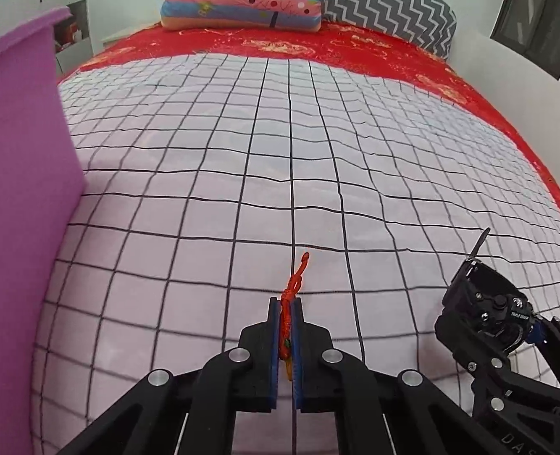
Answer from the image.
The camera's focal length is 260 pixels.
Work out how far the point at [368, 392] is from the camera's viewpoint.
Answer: 59 mm
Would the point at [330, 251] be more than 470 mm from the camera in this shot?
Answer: no
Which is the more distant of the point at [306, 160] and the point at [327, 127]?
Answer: the point at [327, 127]
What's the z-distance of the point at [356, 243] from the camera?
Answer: 218 mm
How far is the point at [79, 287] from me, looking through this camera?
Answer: 153 mm
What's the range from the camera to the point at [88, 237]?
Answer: 181 mm
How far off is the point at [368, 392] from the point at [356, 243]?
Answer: 167 mm
